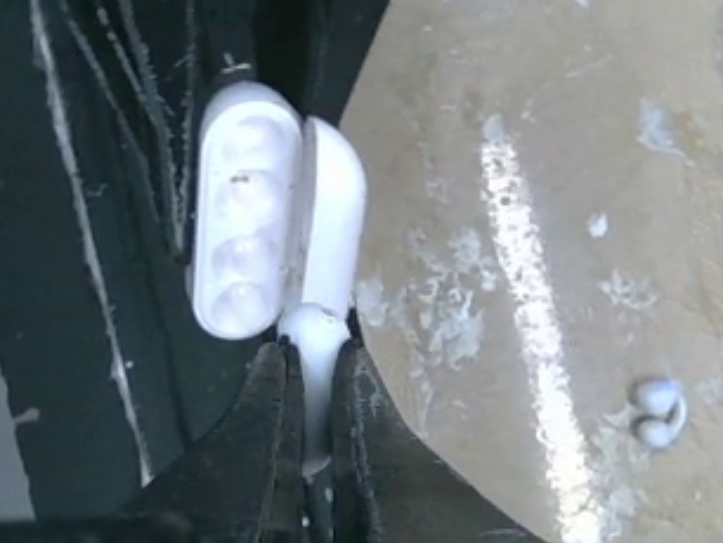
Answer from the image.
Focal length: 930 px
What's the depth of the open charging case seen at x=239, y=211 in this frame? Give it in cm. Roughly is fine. 21
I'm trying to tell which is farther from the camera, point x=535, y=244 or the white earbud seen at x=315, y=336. point x=535, y=244
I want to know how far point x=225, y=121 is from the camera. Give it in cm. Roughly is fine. 21
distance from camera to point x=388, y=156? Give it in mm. 392
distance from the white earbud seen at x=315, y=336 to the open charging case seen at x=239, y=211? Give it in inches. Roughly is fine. 3
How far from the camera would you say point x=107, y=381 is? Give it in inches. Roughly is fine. 15
